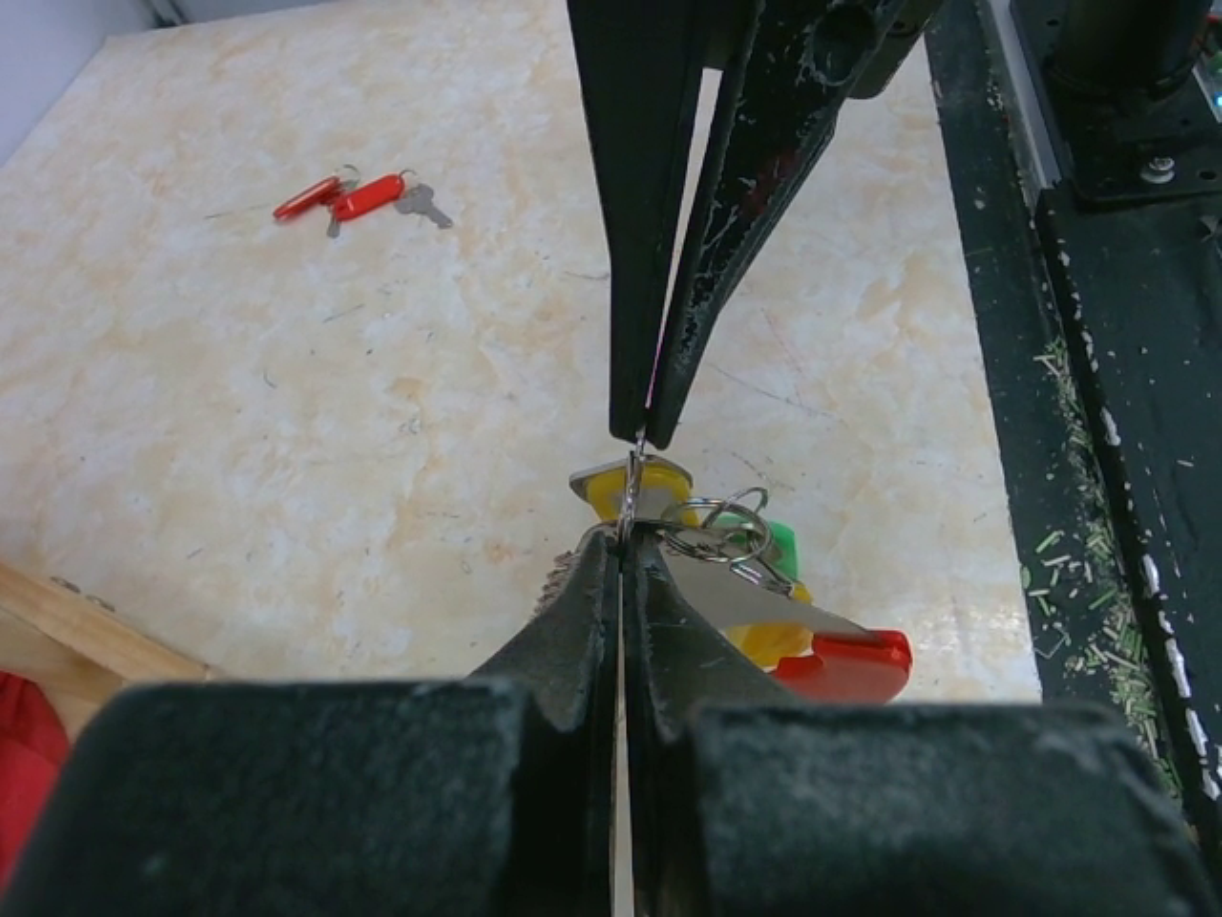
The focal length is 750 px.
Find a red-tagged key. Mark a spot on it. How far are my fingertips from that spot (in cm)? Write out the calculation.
Where the fingertips would meet: pixel (625, 556), depth: about 14.9 cm
Red-tagged key: pixel (388, 190), depth: about 47.1 cm
Ahead = object depth - fingertip depth = 47.1 - 14.9 = 32.2 cm
Right of the fingertips: about -14.8 cm
Down from the fingertips: about -19.0 cm
Straight-line distance = sqrt(ahead^2 + right^2 + down^2) = sqrt(32.2^2 + (-14.8)^2 + (-19.0)^2) = 40.2 cm
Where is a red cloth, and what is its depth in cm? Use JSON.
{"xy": [31, 730], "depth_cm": 29.7}
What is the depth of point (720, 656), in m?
0.09
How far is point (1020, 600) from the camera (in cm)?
27.0
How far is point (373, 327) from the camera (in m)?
0.41
